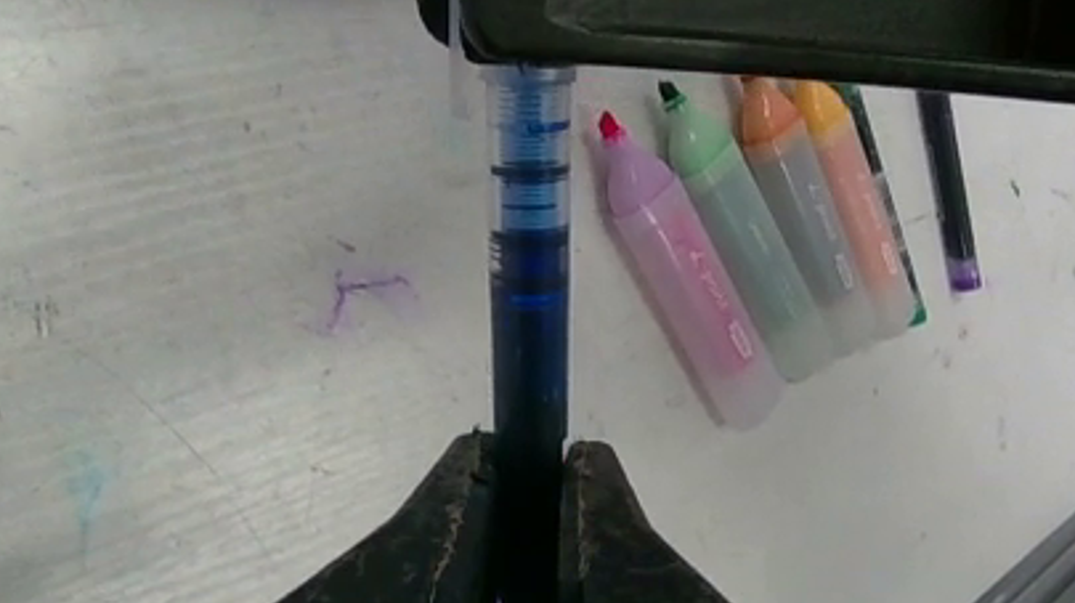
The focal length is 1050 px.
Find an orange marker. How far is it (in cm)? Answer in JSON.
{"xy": [826, 118], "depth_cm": 33.2}
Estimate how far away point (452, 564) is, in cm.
9.8
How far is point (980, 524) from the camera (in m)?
0.42
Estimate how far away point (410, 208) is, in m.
0.25
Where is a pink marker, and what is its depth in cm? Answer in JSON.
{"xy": [656, 224], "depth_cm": 28.5}
